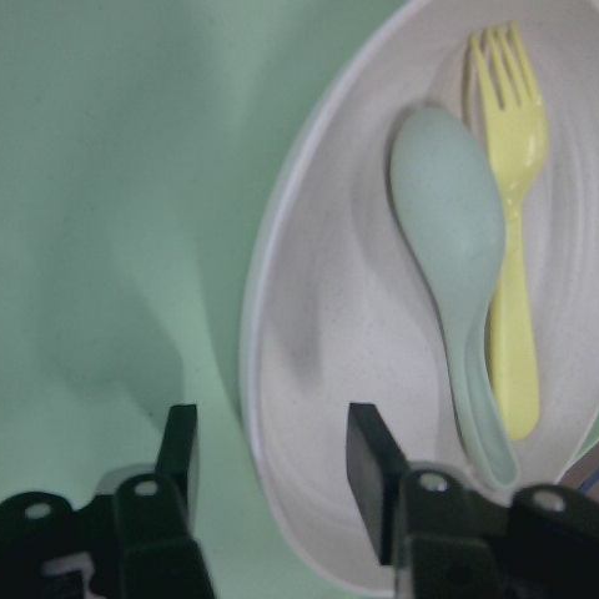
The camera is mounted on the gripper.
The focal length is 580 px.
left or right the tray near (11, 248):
Left
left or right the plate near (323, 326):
Right
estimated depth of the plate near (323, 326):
18.5cm
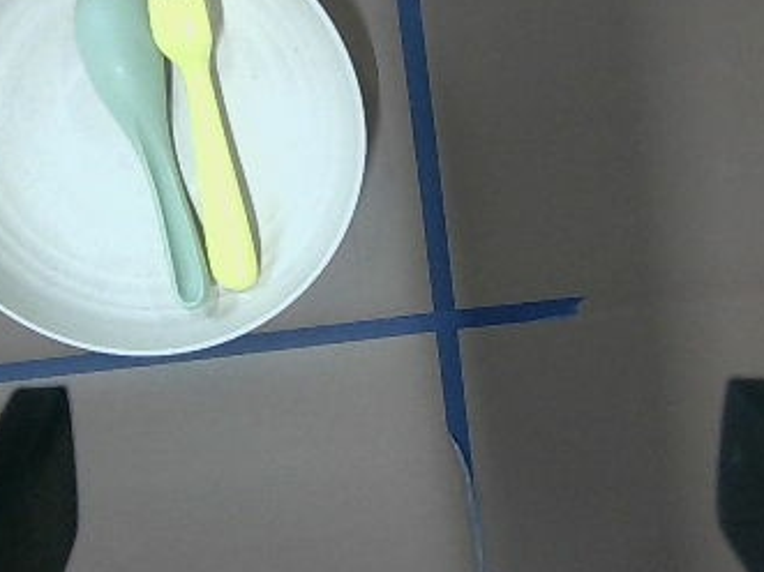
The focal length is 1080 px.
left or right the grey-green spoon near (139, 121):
Left
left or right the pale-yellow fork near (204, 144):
Left
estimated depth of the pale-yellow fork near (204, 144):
46.4cm
